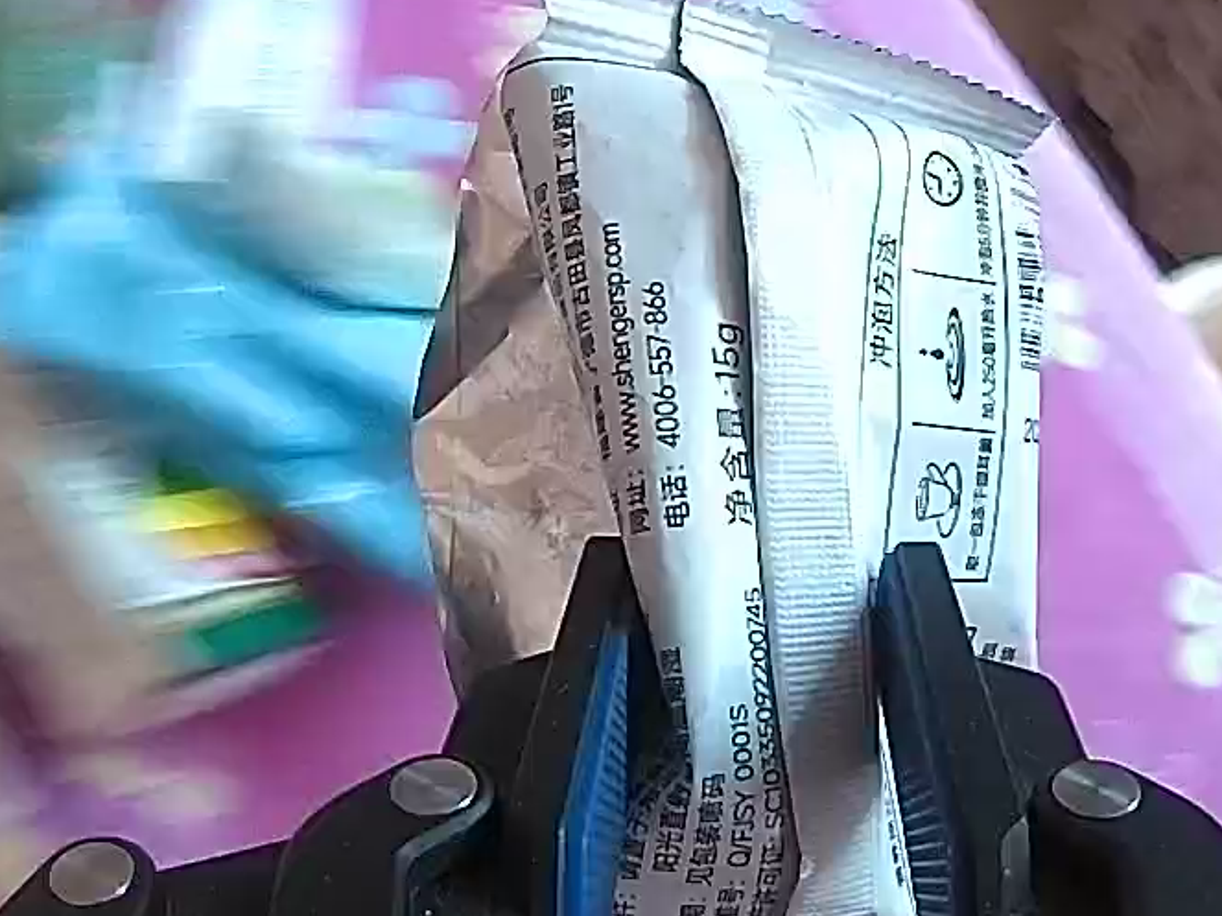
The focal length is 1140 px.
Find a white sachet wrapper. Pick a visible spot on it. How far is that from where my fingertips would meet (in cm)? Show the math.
Where the fingertips would meet: at (758, 604), depth ~ 13.1 cm
White sachet wrapper: at (738, 328), depth ~ 11.3 cm
Forward = object depth - fingertip depth = 11.3 - 13.1 = -1.8 cm
Right of the fingertips ~ -0.2 cm
Down from the fingertips ~ -3.3 cm
Distance = sqrt(forward**2 + right**2 + down**2) = sqrt((-1.8)**2 + (-0.2)**2 + (-3.3)**2) = 3.8 cm
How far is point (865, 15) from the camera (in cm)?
39.2
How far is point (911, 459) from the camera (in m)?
0.12
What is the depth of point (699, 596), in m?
0.10
